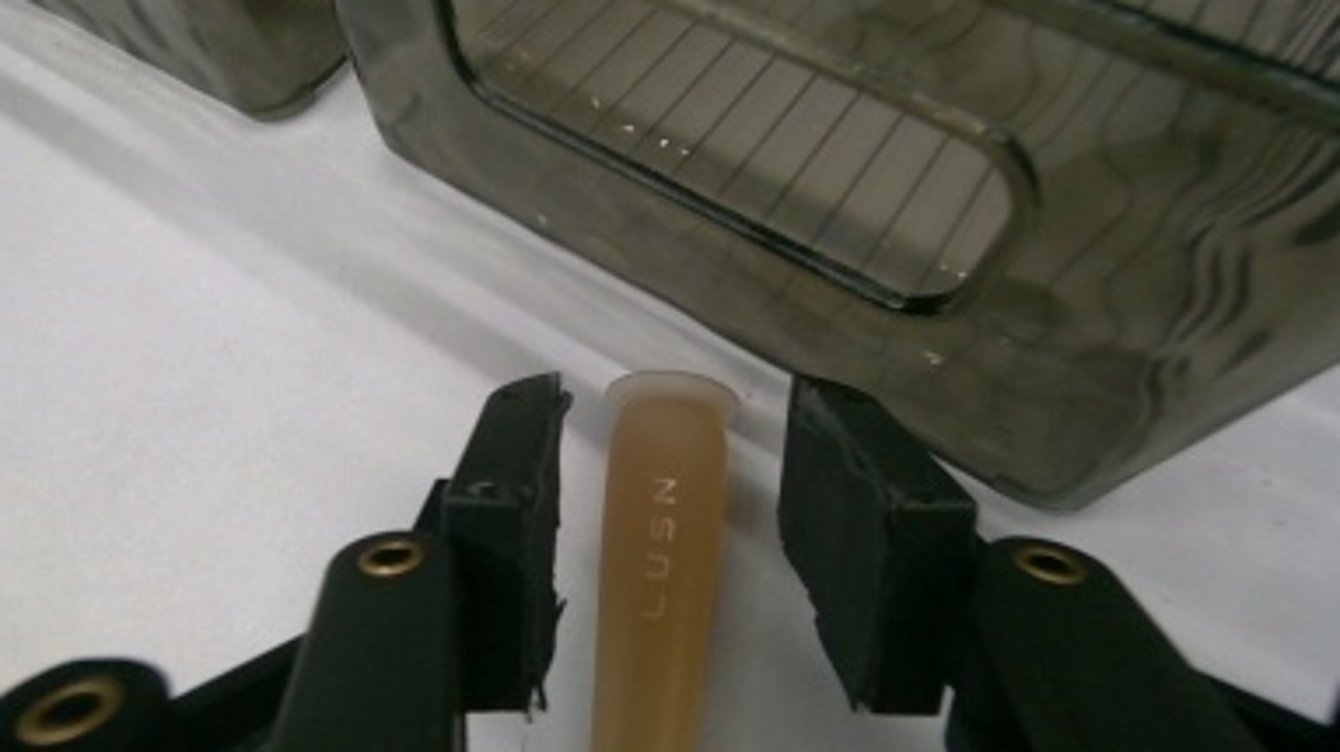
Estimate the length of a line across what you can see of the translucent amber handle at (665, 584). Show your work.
True span ~ 1.7 cm
Edge pixels: (601, 582), (720, 587)
Span in pixels = sqrt((720 - 601)**2 + (587 - 582)**2) = 119 px
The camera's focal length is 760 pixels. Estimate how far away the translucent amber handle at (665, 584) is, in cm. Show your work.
Depth = focal length * true span / span in pixels = 760 * 1.7 / 119 = 10.9 cm
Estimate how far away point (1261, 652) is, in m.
0.108
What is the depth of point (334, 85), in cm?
17.1
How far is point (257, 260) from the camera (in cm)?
15.0
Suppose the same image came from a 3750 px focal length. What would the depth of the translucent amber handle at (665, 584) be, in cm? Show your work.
Depth = focal length * true span / span in pixels = 3750 * 1.7 / 119 = 53.6 cm
